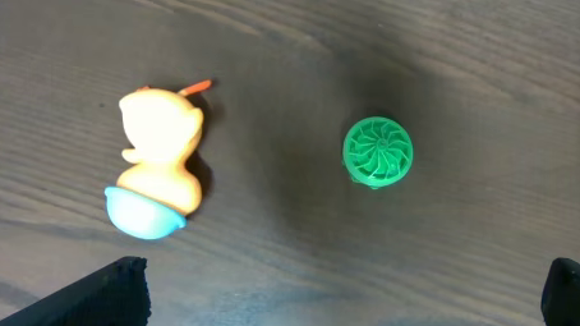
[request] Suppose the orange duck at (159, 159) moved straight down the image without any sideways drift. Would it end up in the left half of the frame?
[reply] yes
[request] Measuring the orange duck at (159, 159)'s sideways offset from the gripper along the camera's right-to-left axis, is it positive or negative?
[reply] positive
